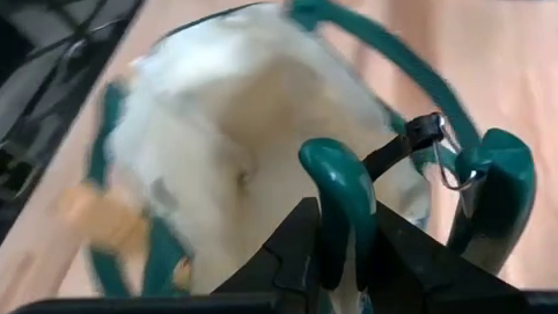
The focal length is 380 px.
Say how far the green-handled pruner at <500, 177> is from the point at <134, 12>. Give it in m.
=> 0.572 meters.
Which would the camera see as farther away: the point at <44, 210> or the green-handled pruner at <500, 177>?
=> The point at <44, 210>.
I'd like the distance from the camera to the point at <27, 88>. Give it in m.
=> 2.151 meters.
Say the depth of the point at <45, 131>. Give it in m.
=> 0.444 meters.
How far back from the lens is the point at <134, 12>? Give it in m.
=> 0.548 meters.
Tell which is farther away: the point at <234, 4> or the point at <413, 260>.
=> The point at <234, 4>.
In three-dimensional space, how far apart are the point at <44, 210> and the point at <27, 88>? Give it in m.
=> 2.134 meters.
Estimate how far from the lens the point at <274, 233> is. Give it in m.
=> 0.082 meters.
